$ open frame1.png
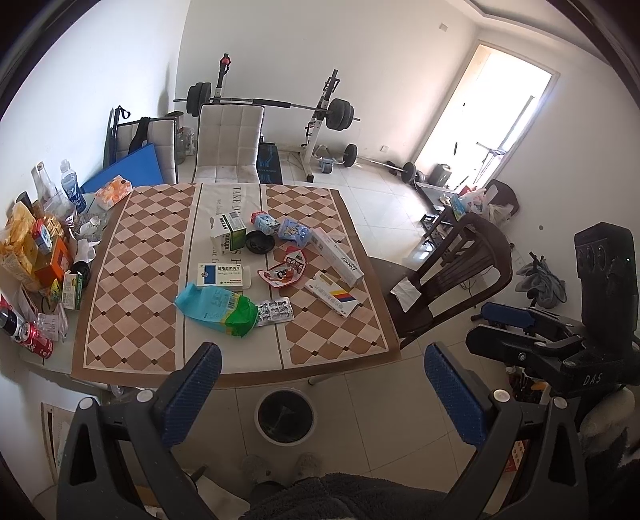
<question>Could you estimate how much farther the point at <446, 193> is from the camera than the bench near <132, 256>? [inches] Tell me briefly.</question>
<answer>Roughly 90.0 inches farther from the camera.</answer>
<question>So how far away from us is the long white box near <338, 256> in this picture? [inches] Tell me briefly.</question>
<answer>About 19.7 inches from the camera.</answer>
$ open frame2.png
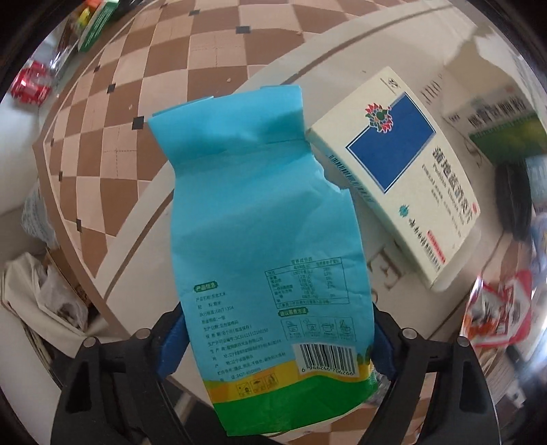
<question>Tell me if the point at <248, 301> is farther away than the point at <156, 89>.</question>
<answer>No</answer>
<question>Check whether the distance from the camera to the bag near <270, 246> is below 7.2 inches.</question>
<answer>Yes</answer>
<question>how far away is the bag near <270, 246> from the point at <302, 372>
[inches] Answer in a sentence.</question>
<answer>My estimate is 2.4 inches.</answer>
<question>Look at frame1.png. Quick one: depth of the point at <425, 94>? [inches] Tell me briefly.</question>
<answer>Roughly 81.9 inches from the viewpoint.</answer>
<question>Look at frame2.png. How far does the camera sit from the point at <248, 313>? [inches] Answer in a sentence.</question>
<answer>It's roughly 3.4 inches from the lens.</answer>
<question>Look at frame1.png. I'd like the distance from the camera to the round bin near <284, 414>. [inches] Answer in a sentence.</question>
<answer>The camera is 34.9 inches from the round bin near <284, 414>.</answer>
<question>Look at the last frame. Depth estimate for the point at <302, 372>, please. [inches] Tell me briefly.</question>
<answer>Estimated at 3.2 inches.</answer>
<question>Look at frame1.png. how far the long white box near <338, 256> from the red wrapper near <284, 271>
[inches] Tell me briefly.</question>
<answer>Roughly 4.4 inches.</answer>
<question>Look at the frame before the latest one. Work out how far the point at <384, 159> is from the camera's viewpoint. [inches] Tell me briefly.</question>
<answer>110.0 inches or so.</answer>
